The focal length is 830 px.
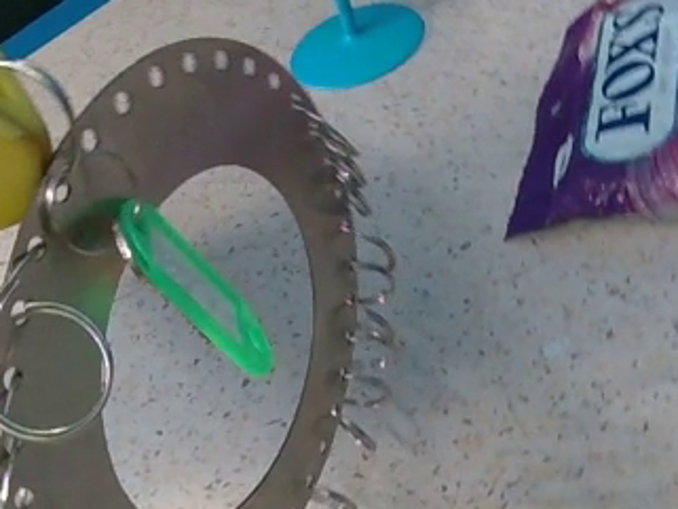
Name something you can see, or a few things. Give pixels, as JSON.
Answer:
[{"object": "keyring", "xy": [290, 224]}]

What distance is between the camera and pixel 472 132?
39.7cm

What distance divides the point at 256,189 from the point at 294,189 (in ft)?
0.71

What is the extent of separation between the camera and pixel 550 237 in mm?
339

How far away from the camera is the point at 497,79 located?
41.9cm

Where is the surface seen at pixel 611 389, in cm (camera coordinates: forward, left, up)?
(28.5, -9.0, -4.6)

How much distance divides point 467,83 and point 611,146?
0.11 m

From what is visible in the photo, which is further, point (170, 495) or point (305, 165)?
point (170, 495)

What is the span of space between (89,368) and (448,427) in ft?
0.57

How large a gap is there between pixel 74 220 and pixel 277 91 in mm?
68

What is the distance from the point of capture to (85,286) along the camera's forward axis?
14.2cm

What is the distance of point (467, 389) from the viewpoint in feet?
0.98

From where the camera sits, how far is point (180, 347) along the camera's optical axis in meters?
0.35

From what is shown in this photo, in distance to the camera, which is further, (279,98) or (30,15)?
(30,15)

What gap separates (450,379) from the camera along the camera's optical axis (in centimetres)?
30.4

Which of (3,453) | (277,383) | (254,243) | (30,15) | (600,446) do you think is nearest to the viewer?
(3,453)

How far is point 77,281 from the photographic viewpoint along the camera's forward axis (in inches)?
5.53

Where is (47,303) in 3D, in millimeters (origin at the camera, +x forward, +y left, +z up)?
(135, 49, -8)
